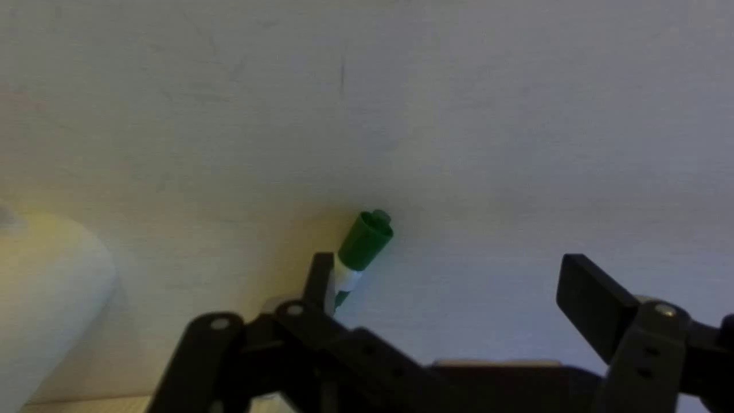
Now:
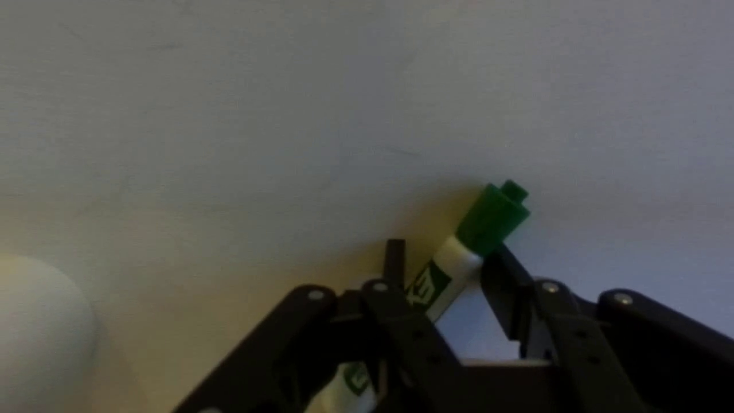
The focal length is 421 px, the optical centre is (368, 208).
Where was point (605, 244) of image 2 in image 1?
[516, 311]
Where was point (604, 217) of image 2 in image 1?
[519, 291]
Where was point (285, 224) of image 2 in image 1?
[271, 240]
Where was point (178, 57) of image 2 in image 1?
[217, 104]
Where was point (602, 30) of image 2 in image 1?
[540, 156]
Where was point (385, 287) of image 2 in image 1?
on the gripper
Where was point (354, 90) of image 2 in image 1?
[343, 156]
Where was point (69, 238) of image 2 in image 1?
[106, 212]
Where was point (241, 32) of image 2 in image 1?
[267, 97]
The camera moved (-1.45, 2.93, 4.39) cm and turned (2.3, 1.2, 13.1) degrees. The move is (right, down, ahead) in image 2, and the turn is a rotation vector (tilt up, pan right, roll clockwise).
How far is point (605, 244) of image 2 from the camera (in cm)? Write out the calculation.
In image 1: (516, 311)
Lens distortion: small
Corrected for the turn = (516, 311) rotated by (-2.3, -1.2, -13.1) degrees = (529, 293)
Shift in x = 529 - 605 = -76 px
Pixels from centre = 529 - 368 = 161 px
Depth = (focal length × move right - pixels from centre × move ahead) / shift = (421 × (-1.45) - 161 × 4.39) / (-76) = (-610.45 - 706.79) / (-76) = -1317.24 / (-76) = 17.3 cm
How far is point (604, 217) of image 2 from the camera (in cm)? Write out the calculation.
In image 1: (519, 291)
Lens distortion: small
Corrected for the turn = (519, 291) rotated by (-2.3, -1.2, -13.1) degrees = (527, 272)
Shift in x = 527 - 604 = -77 px
Pixels from centre = 527 - 368 = 159 px
Depth = (focal length × move right - pixels from centre × move ahead) / shift = (421 × (-1.45) - 159 × 4.39) / (-77) = (-610.45 - 698.01) / (-77) = -1308.46 / (-77) = 17.0 cm
